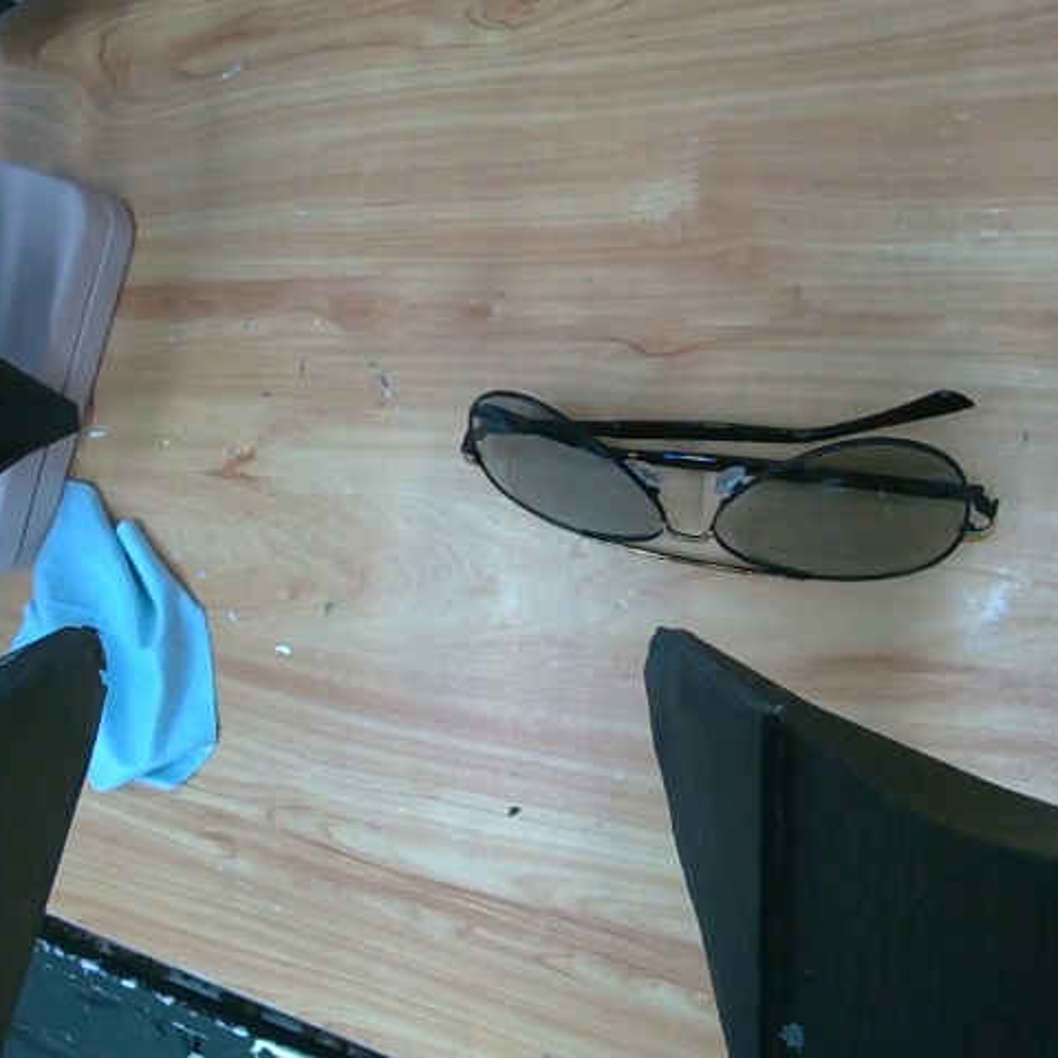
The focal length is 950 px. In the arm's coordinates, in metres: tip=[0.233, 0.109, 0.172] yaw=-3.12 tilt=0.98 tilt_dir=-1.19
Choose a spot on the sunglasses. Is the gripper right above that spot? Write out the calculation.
Sunglasses: pixel (728, 474)
Going straight down, the gripper lands at: (634, 600)
Offset right in the picture ~ 0.032 m
Offset up in the picture ~ 0.035 m
Picture right, in the arm's axes = (cos(yaw), sin(yaw)) = (cos(-3.12), sin(-3.12)) = (-1.000, -0.022)
Picture up, in the arm's axes = (-sin(yaw), cos(yaw)) = (0.022, -1.000)
Move = offset right * picture right + offset up * picture up = 0.032 * (-1.000, -0.022) + 0.035 * (0.022, -1.000) = (-0.031, -0.036) m
Goal = tip + move = (0.233, 0.109) + (-0.031, -0.036) = (0.202, 0.073) m
Length of the move = sqrt((-0.031)**2 + (-0.036)**2) = 0.048 m
Lined up (within 0.02 m)? 0.048 >= 0.02, so no
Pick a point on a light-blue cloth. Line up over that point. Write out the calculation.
Light-blue cloth: pixel (133, 638)
Going straight down, the gripper lands at: (634, 600)
Offset right in the picture ~ -0.196 m
Offset up in the picture ~ -0.020 m
Picture right, in the arm's axes = (cos(yaw), sin(yaw)) = (cos(-3.12), sin(-3.12)) = (-1.000, -0.022)
Picture up, in the arm's axes = (-sin(yaw), cos(yaw)) = (0.022, -1.000)
Move = offset right * picture right + offset up * picture up = -0.196 * (-1.000, -0.022) + (-0.020) * (0.022, -1.000) = (0.196, 0.024) m
Goal = tip + move = (0.233, 0.109) + (0.196, 0.024) = (0.429, 0.133) m
Length of the move = sqrt(0.196**2 + 0.024**2) = 0.197 m
Lined up before the move (within 0.02 m)? 0.197 >= 0.02, so no
